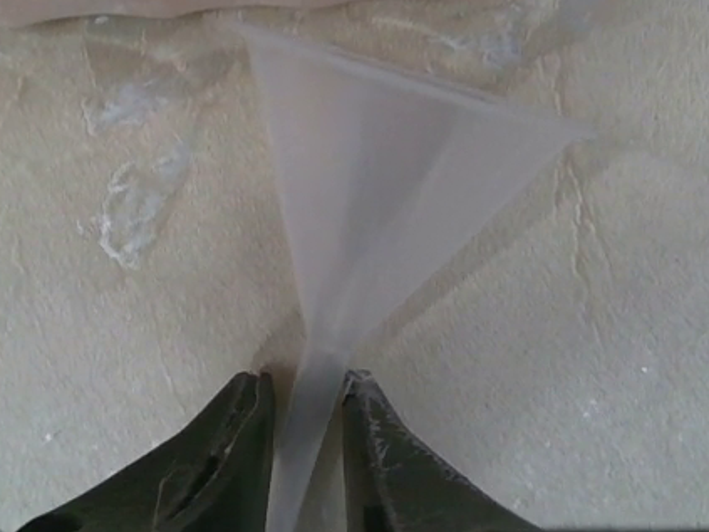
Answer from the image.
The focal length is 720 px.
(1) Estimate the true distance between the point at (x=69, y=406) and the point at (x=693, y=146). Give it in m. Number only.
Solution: 0.145
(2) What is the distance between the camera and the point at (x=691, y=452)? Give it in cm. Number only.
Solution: 15.8
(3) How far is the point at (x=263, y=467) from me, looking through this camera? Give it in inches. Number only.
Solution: 4.9
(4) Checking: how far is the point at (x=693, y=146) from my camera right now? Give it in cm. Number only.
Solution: 15.7
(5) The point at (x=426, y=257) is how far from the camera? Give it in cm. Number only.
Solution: 15.4
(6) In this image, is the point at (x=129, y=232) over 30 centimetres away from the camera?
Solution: No
